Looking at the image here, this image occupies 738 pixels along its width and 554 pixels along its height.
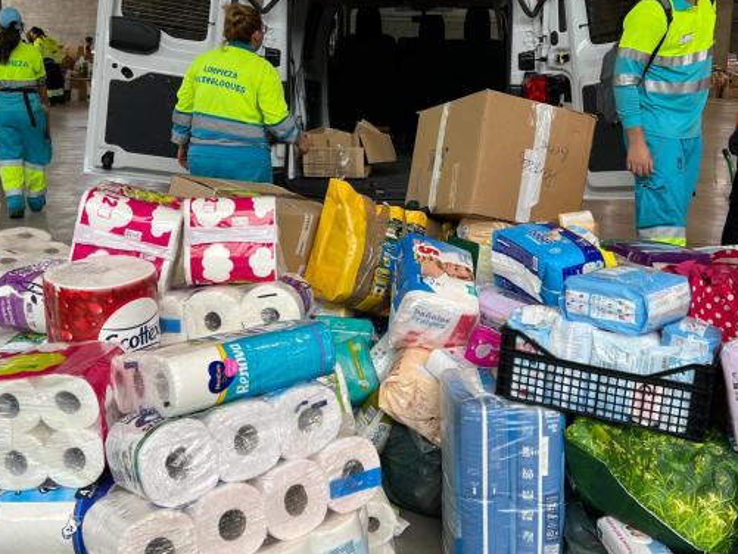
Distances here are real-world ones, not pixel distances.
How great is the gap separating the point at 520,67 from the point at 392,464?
101 inches

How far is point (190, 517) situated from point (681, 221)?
7.83 feet

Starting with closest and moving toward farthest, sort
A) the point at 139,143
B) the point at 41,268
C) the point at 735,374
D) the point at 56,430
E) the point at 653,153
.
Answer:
the point at 56,430
the point at 735,374
the point at 41,268
the point at 653,153
the point at 139,143

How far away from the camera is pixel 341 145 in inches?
208

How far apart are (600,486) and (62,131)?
1135 cm

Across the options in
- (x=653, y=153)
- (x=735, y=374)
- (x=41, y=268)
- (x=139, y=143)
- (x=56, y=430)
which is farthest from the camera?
(x=139, y=143)

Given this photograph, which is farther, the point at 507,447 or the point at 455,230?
the point at 455,230

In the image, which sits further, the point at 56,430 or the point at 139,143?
the point at 139,143

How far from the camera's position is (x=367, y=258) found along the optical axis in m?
2.78

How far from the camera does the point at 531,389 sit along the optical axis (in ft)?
6.79

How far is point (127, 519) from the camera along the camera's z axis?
4.72 ft

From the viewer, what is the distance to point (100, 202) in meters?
2.33

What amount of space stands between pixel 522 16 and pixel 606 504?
2.96 m

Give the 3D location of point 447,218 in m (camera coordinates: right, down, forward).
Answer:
(0.31, -0.23, 3.30)

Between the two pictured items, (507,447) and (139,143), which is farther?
(139,143)

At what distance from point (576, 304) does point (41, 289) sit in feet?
4.31

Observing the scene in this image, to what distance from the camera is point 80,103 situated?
17427 mm

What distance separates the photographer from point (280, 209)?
2906 mm

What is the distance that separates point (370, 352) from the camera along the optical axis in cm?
257

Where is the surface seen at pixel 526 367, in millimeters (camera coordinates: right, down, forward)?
(389, 223, 2078)

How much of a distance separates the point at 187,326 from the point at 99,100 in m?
2.29

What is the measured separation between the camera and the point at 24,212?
6.02m

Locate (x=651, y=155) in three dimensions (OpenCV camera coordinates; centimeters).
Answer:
(106, -46, 312)
